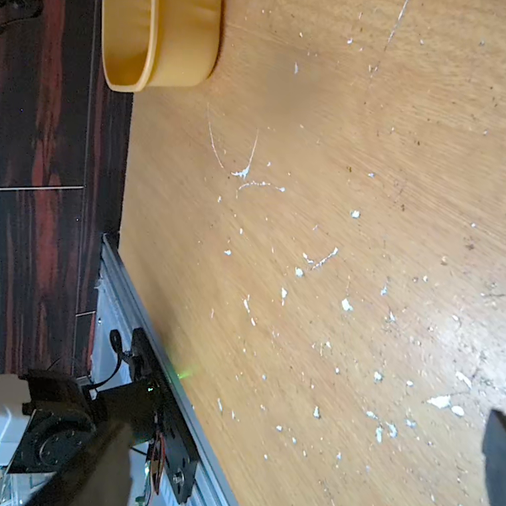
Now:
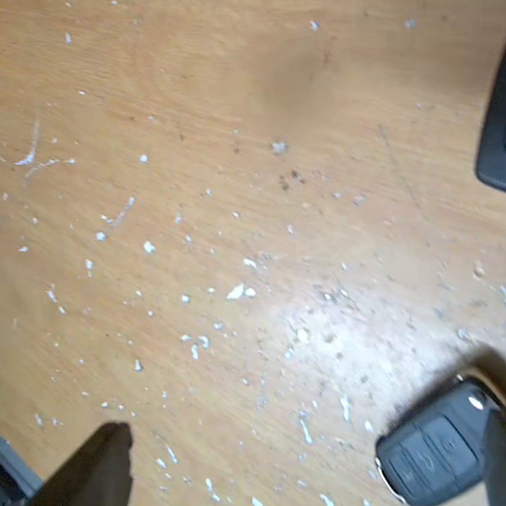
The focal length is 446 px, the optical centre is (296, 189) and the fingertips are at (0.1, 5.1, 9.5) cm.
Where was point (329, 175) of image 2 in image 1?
out of view
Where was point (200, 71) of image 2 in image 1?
[438, 142]
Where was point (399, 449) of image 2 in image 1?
out of view
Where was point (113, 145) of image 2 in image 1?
[326, 189]
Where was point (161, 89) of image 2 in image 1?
[387, 149]
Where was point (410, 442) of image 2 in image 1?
out of view
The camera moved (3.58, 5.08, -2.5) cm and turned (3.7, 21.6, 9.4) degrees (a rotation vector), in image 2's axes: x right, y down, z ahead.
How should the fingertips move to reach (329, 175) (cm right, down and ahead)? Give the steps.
Match in image 1: out of view, so can't triangulate
Depth ≈ 21.3 cm
Right of the camera = (x - centre x) · depth / focal length = (329 - 296) · 21.3 / 446 = 1.6 cm
Down from the camera = (y - centre y) · depth / focal length = (175 - 189) · 21.3 / 446 = -0.7 cm
Offset = (right, down, depth) - fingertips = (1.6, -0.7, 21.3) - (0.1, 5.1, 9.5) = (1.5, -5.8, 11.8) cm
Between the fingers? no
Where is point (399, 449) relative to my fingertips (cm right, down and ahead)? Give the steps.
Match in image 1: out of view, so can't triangulate
Depth ≈ 18.9 cm
Right of the camera ≈ 4.4 cm
Down from the camera ≈ 10.3 cm
Offset = (right, down, depth) - fingertips = (4.4, 10.3, 18.9) - (0.1, 5.1, 9.5) = (4.3, 5.2, 9.4) cm
Between the fingers? no
